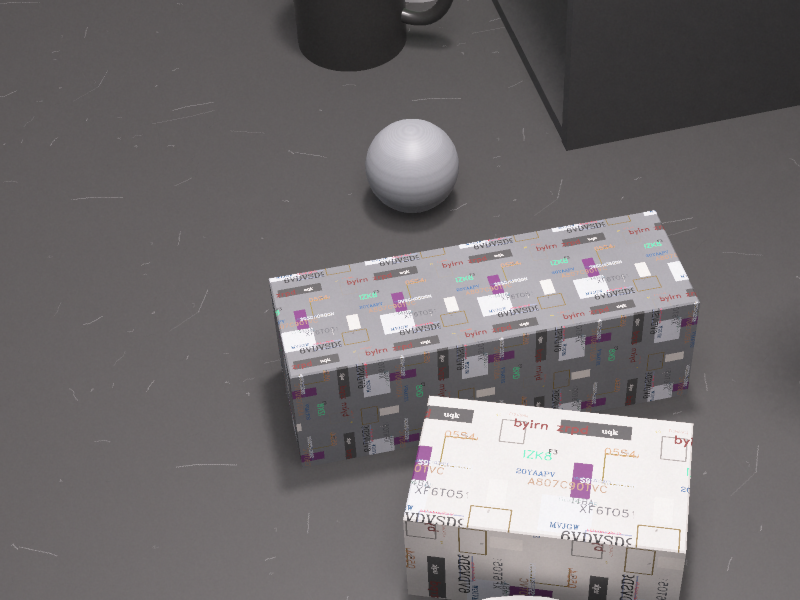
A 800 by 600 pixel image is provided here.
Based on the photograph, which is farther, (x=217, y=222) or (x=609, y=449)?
(x=217, y=222)

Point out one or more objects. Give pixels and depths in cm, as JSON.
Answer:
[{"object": "ball", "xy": [412, 165], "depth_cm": 91.2}]

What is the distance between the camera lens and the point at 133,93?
1.05 metres

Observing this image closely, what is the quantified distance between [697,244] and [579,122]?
0.11m

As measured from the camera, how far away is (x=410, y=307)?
79.6cm

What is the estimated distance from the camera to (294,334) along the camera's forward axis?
78.6 cm

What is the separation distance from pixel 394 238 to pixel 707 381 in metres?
0.21

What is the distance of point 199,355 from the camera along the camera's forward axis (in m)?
0.88

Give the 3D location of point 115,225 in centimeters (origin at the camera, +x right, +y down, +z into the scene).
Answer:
(-17.5, -4.6, 95.6)

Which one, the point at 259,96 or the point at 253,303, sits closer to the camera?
the point at 253,303

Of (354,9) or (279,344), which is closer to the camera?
(279,344)

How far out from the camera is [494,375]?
0.80 meters

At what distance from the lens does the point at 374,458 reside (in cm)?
82.1

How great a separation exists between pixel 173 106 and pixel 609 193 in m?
0.30

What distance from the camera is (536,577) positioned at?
731 millimetres

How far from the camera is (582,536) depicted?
0.70 meters

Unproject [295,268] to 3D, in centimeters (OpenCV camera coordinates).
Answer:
(-6.2, -1.9, 92.3)

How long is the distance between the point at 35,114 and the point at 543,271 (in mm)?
405
